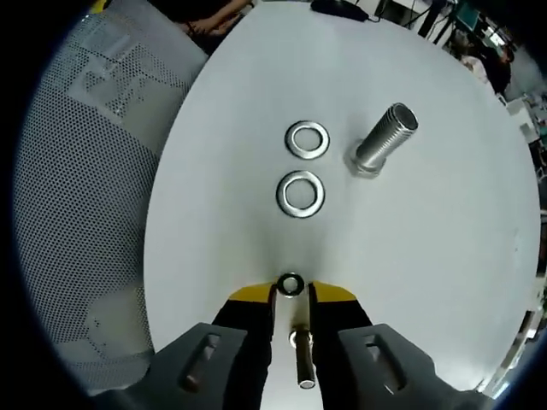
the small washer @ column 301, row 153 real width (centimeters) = 3.6
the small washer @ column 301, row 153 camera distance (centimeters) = 13.8
